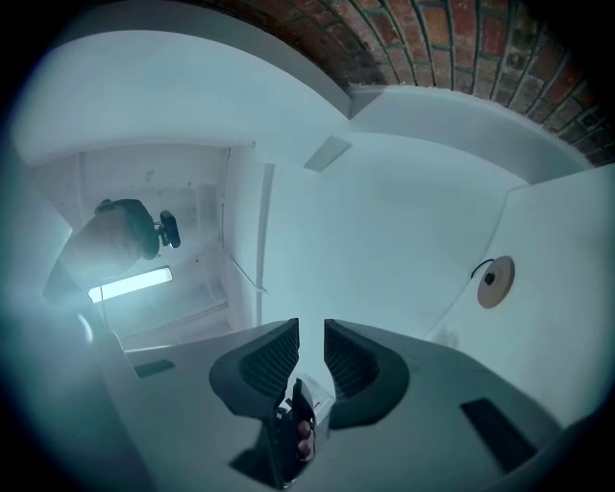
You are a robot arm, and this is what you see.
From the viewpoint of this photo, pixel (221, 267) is 2.4 m away.
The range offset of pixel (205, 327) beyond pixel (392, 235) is 2.4 m.
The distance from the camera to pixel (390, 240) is 0.6 m.
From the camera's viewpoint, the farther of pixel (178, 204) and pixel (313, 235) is pixel (178, 204).
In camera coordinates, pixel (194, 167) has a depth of 1.3 m.
